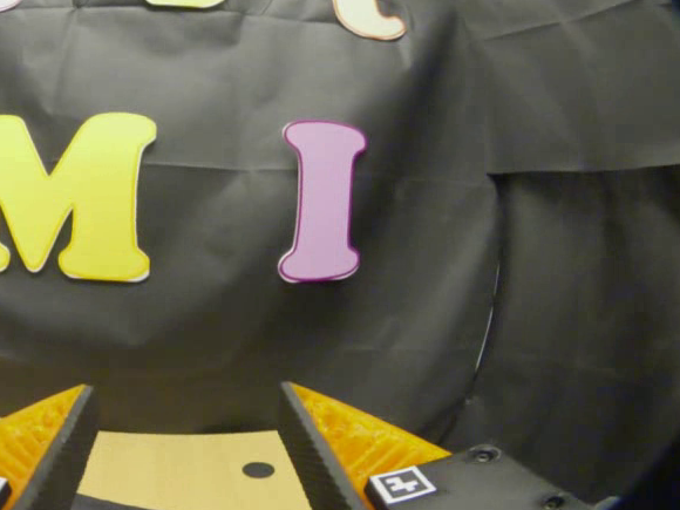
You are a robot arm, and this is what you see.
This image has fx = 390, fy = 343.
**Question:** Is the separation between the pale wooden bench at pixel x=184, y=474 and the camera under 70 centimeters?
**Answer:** Yes.

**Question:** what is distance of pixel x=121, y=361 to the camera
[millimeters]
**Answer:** 507 millimeters.

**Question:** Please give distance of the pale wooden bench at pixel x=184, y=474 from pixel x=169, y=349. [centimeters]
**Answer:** 23.9 centimeters.

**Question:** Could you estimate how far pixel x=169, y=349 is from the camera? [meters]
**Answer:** 0.545 meters.

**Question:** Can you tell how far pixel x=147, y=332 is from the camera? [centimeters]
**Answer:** 52.1 centimeters.

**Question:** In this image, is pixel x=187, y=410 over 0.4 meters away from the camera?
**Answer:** Yes.

